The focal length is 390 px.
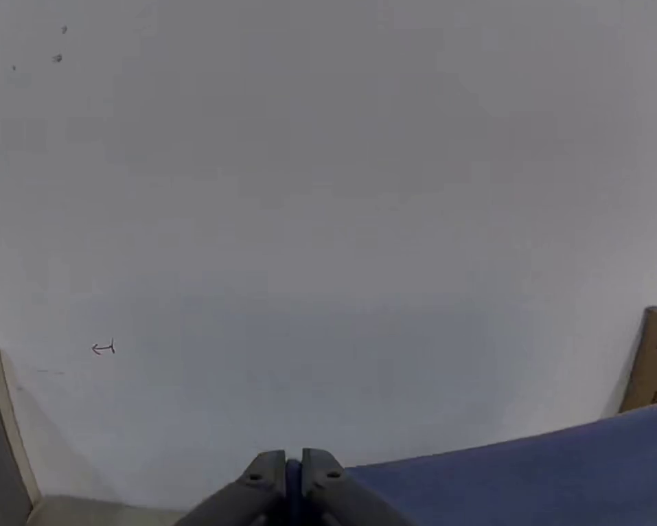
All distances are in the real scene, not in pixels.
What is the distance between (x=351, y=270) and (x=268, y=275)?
0.458 feet

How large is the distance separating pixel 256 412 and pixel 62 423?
16.89 inches

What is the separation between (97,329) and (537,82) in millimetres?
955

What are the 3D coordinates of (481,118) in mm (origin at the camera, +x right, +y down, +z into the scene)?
(277, -261, 645)

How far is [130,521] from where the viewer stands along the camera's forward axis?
63.6 cm

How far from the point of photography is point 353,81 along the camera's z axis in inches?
24.02

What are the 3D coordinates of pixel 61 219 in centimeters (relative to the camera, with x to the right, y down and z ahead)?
(-46.9, -8.7, 58.3)

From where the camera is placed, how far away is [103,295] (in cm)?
61.6

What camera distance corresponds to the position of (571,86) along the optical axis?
2.146 feet

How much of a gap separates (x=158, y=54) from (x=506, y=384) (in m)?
0.91

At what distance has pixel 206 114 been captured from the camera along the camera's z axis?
59.0cm

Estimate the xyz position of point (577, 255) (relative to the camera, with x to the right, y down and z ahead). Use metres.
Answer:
(0.522, -0.024, 0.717)

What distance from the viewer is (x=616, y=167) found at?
2.282 feet

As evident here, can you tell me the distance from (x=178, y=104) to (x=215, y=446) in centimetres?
63.9

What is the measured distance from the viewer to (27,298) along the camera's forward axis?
1.950 ft

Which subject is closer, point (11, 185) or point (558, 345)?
point (11, 185)

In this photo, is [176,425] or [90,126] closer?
[90,126]

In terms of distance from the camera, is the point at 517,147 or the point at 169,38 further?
the point at 517,147

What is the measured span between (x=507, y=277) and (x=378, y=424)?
380 millimetres

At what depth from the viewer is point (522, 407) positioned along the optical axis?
76.6 centimetres

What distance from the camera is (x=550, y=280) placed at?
719mm
